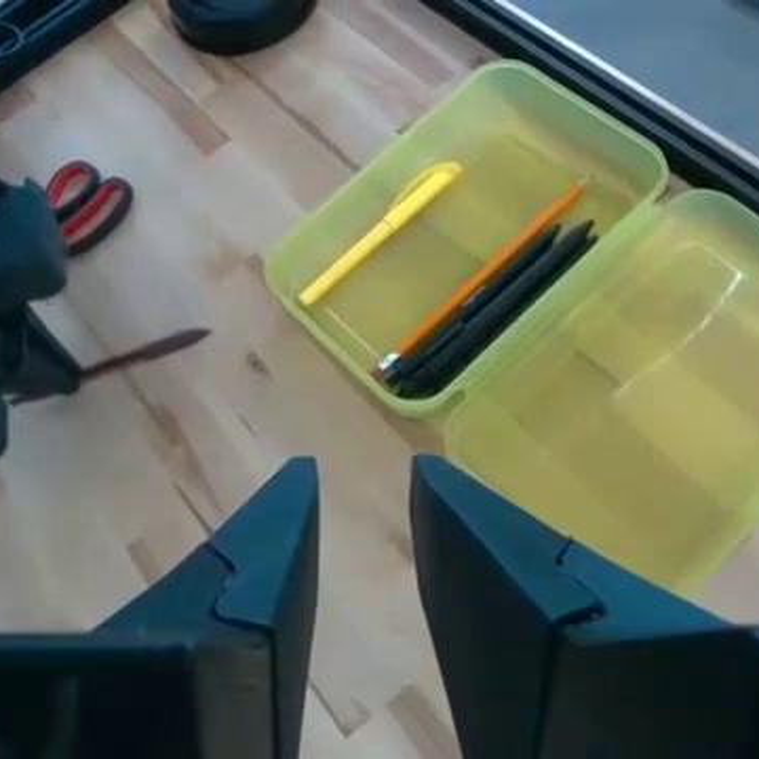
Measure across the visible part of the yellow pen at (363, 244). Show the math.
True size ≈ 13.5 cm
Endpoints: (300, 302), (453, 163)
Size in pixels = √((453 - 300)² + (302 - 163)²) = 207 px
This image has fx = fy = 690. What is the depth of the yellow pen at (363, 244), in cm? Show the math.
Depth = focal length × true size / size in pixels = 690 × 13.5 / 207 = 45.0 cm
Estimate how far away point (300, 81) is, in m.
0.52
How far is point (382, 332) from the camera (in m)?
0.42
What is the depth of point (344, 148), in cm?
48.5
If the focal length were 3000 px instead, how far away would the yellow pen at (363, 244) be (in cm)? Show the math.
Depth = focal length × true size / size in pixels = 3000 × 13.5 / 207 = 195.7 cm
